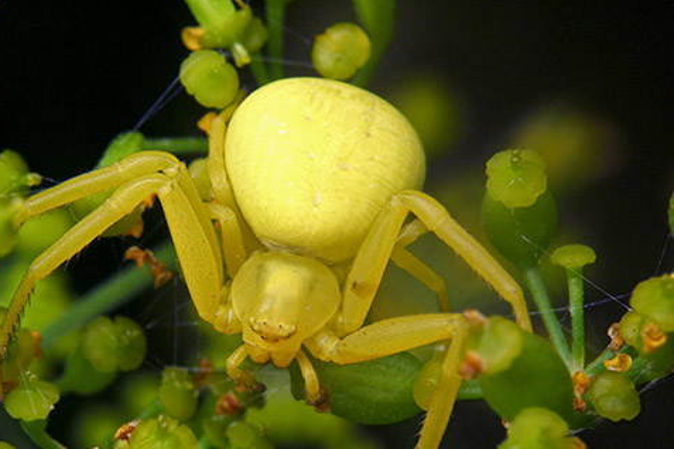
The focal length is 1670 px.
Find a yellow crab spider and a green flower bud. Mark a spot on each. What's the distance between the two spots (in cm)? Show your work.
Yellow crab spider: pixel (296, 239), depth ≈ 5.6 cm
Green flower bud: pixel (366, 388), depth ≈ 4.9 cm
Difference in the image plane ≈ 0.5 cm
Depth difference = 5.6 - 4.9 = 0.7 cm
Distance = sqrt(difference in the image plane^2 + depth difference^2) = sqrt(0.5^2 + 0.7^2) = 0.9 cm
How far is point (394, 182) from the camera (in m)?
0.055
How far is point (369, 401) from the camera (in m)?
0.049
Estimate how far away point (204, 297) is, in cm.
5.6
